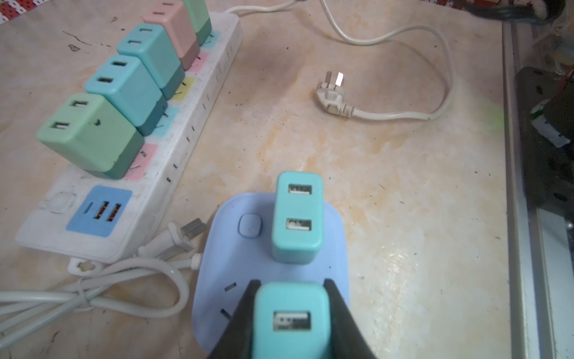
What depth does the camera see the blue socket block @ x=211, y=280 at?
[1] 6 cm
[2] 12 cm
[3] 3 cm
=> [2]
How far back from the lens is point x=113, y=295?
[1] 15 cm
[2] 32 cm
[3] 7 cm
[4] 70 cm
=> [1]
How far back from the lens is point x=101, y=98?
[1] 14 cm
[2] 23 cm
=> [1]
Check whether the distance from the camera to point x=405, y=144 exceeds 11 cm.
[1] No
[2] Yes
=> [2]
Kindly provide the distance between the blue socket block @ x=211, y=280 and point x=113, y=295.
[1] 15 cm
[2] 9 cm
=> [2]
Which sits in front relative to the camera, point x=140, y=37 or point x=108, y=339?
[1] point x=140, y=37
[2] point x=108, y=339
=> [2]
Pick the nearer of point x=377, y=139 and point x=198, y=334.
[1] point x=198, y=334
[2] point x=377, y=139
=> [1]
